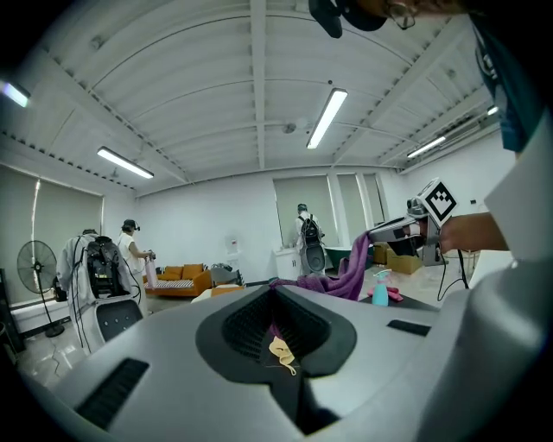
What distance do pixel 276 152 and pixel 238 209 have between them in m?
1.625

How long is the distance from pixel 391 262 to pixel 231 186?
4.186 m

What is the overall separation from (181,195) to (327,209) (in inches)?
157.19

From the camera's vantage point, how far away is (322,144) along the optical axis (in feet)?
8.580

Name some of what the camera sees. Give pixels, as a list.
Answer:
- purple towel [342, 275]

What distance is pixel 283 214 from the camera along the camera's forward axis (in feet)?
10.960

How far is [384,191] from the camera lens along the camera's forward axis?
353.6 cm

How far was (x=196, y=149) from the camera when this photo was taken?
83.07 inches

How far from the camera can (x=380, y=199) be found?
3.670m

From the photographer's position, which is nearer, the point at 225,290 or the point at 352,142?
the point at 225,290

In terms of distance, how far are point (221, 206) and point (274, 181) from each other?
151.6 cm

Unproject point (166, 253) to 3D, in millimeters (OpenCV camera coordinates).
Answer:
(-2875, 874, 2852)

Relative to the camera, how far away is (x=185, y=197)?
3.047m

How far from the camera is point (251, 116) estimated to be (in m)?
1.636

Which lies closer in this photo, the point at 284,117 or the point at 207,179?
the point at 284,117

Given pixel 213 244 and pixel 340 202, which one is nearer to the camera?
pixel 213 244

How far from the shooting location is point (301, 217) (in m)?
2.440

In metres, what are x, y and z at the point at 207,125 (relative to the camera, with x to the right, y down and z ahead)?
(-1.023, -1.475, 1.624)
